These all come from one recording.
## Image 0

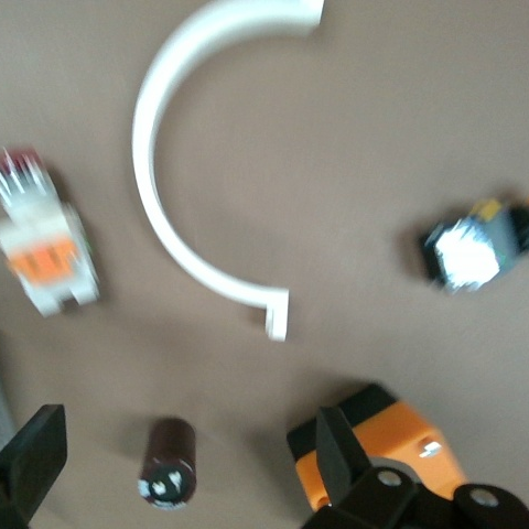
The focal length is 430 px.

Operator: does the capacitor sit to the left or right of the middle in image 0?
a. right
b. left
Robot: b.
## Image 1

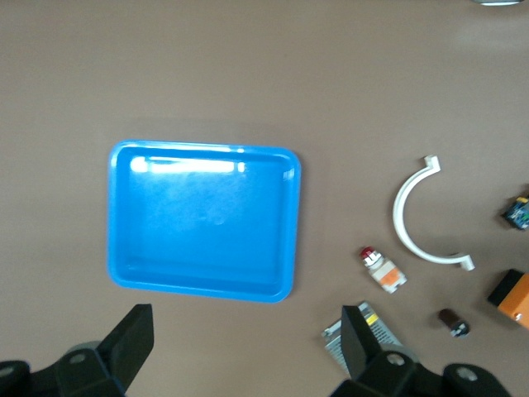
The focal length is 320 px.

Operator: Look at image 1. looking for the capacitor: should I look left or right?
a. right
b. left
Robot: a.
